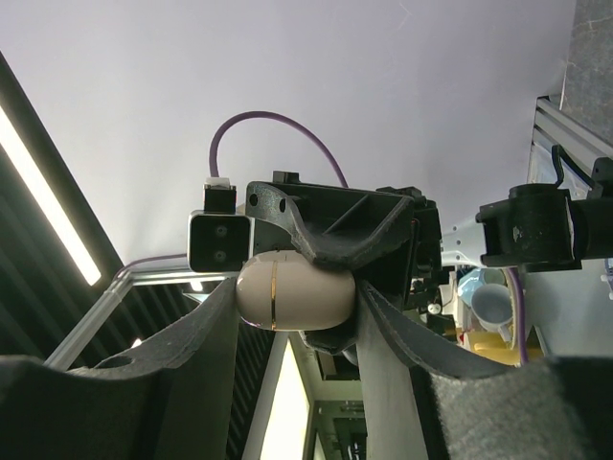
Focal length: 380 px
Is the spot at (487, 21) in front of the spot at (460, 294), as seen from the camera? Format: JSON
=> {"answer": true}
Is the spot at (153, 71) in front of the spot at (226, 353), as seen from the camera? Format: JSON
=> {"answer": false}
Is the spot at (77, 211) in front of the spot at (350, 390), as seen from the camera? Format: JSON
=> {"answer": true}
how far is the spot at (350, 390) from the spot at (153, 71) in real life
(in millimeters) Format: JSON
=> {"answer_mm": 4588}
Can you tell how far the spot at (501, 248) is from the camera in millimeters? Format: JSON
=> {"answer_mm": 379}
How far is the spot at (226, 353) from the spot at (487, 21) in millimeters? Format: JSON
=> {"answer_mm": 642}
